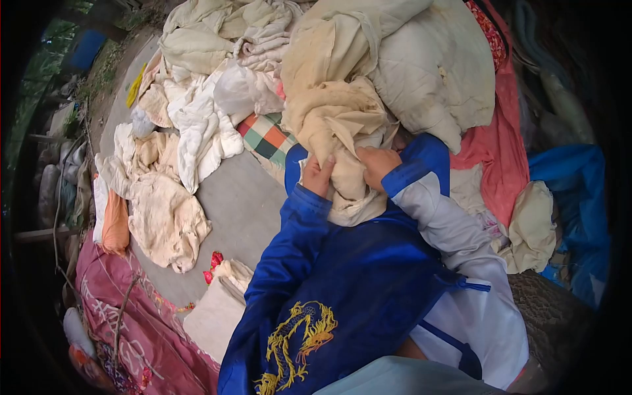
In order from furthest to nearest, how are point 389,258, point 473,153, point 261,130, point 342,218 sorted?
point 261,130 → point 473,153 → point 342,218 → point 389,258

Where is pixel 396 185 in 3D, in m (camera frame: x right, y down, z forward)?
(0.165, -0.004, 0.372)

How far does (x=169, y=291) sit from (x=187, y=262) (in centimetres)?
66.3

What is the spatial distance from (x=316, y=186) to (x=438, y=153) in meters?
0.406

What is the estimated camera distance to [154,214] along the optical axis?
1253mm

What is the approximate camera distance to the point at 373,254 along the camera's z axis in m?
0.356

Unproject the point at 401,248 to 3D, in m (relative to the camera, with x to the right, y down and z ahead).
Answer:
(0.175, 0.119, 0.356)

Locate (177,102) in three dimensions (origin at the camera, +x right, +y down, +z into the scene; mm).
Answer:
(-983, -623, 1146)

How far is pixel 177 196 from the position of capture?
1166mm

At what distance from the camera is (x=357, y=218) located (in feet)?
1.630

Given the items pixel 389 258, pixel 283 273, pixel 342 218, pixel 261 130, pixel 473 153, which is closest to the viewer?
pixel 389 258

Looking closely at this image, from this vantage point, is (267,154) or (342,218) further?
(267,154)

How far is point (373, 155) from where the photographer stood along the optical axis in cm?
39.9

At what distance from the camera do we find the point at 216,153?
1.137 metres

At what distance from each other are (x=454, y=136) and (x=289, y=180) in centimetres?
54.4

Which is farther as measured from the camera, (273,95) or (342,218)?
(273,95)

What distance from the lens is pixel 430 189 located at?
349mm

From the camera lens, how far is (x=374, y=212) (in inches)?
20.57

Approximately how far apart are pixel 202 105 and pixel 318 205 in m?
0.969

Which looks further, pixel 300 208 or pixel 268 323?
pixel 300 208

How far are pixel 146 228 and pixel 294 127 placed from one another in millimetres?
1632

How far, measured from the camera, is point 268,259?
0.436 m

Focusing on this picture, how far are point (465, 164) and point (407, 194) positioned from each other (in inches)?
28.96
